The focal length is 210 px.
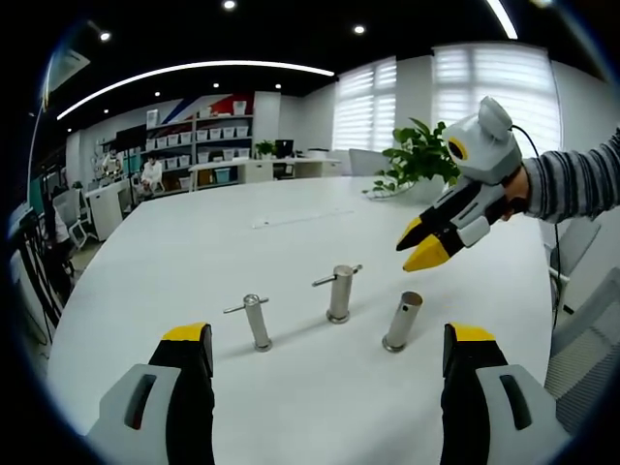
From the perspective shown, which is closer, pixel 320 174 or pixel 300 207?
pixel 300 207

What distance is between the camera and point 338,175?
10.498 feet

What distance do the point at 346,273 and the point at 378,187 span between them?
0.597 m

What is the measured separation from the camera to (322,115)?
4.262 meters

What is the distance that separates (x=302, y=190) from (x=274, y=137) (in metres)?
4.662

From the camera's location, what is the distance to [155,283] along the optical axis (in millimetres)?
231

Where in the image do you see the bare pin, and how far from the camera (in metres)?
(402, 320), 0.157 metres

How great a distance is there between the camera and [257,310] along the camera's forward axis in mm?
152

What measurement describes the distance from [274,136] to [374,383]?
5.441 m

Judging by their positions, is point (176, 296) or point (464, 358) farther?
point (176, 296)

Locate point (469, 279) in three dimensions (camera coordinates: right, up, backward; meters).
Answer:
(0.250, -0.073, -0.283)

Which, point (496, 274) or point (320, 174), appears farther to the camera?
point (320, 174)

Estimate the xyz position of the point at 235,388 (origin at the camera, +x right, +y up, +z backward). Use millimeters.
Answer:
(-74, -128, -127)

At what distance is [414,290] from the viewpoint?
265mm

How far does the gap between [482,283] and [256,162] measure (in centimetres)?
276.0

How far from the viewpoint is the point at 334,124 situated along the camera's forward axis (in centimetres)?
394.4

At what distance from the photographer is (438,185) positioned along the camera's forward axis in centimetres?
69.7

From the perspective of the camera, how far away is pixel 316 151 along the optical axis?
3.463 m
